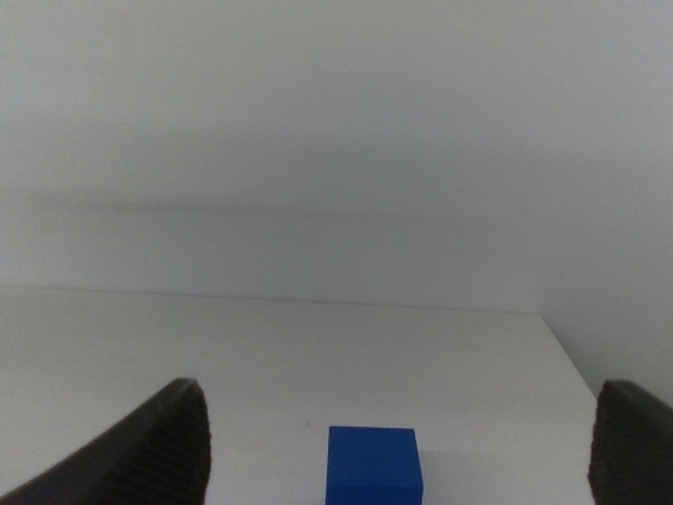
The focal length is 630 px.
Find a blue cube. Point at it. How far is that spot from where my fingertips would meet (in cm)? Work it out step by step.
Where the fingertips would meet: pixel (406, 420), depth ≈ 11.9 cm
Blue cube: pixel (373, 453), depth ≈ 34.8 cm
Forward = object depth − fingertip depth = 34.8 − 11.9 = 22.9 cm
Right of the fingertips ≈ -0.5 cm
Down from the fingertips ≈ 7.9 cm
Straight-line distance = √(forward² + right² + down²) = √(22.9² + (-0.5)² + 7.9²) = 24.2 cm
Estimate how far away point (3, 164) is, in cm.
62.0
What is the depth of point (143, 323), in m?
0.59
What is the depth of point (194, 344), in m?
0.56
